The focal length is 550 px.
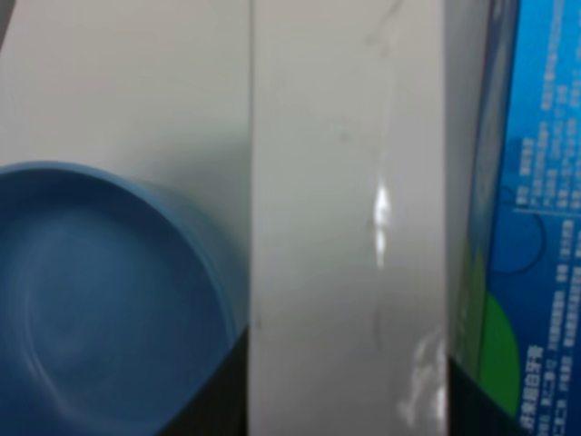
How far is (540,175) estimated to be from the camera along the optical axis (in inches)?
5.36

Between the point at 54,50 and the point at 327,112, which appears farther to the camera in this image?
the point at 54,50

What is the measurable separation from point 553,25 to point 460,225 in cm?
7.8

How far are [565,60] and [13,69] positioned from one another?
0.194 metres

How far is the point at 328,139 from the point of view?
8.3cm

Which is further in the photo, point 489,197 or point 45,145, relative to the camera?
point 45,145

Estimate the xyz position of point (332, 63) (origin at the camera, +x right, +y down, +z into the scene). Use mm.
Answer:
(6, -24, 84)

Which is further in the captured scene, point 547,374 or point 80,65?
point 80,65

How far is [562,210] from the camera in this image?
0.136 metres

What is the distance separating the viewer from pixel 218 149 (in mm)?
206

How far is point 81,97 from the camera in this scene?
0.700ft

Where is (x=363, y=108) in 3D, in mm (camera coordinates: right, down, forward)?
(10, -17, 83)

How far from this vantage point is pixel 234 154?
20.5 cm

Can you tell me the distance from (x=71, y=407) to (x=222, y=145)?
0.370 ft

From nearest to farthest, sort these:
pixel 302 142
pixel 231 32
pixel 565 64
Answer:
pixel 302 142
pixel 565 64
pixel 231 32

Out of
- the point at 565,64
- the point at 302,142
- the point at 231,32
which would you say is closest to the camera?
the point at 302,142

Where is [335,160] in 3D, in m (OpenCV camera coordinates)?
(0.006, -0.009, 0.083)

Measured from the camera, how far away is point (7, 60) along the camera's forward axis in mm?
216

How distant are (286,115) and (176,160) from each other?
132 mm

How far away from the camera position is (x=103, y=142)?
212 mm

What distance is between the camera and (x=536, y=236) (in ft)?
0.449

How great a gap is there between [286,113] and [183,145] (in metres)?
0.131
